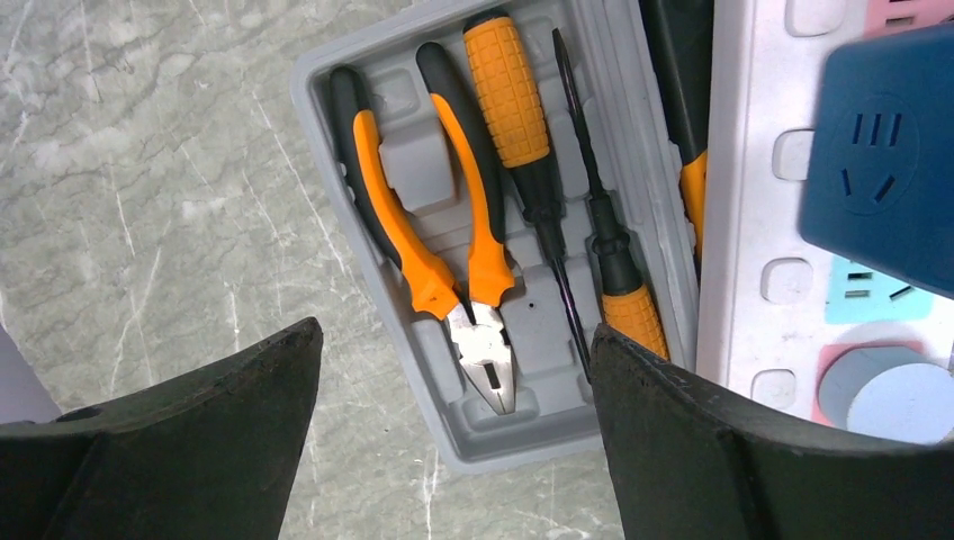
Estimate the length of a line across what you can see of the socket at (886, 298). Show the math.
Physical size: about 3.4 cm
Edges: (829, 289), (931, 305)
Apparent size = sqrt((931 - 829)^2 + (305 - 289)^2) = 103 px
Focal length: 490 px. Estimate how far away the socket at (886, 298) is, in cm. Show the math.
Distance from the camera = focal length * physical size / apparent size = 490 * 3.4 / 103 = 16.2 cm
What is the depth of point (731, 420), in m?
0.077
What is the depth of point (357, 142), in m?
0.190
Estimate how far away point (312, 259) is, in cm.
23.3
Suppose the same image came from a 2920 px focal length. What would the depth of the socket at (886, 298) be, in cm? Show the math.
Distance from the camera = focal length * physical size / apparent size = 2920 * 3.4 / 103 = 96.4 cm
